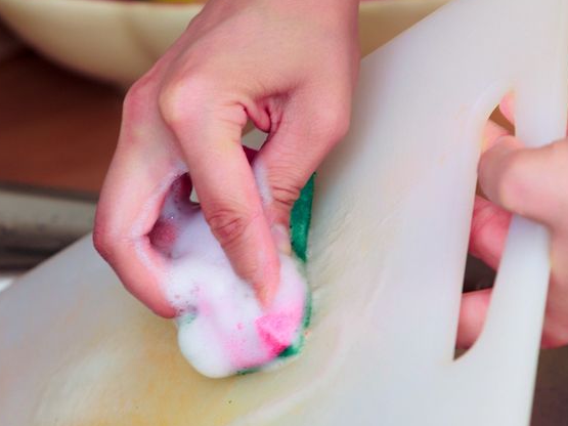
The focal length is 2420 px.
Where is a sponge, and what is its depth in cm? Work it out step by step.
Pixel: (227, 297)
Endpoints: (173, 194), (271, 366)
Apparent span = √((271 - 173)² + (366 - 194)²) = 198 px
Physical span ≈ 8.0 cm
Depth = focal length × physical span / apparent span = 2420 × 8.0 / 198 = 97.8 cm
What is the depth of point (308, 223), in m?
1.00
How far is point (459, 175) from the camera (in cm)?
95.5
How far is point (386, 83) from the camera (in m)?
1.01
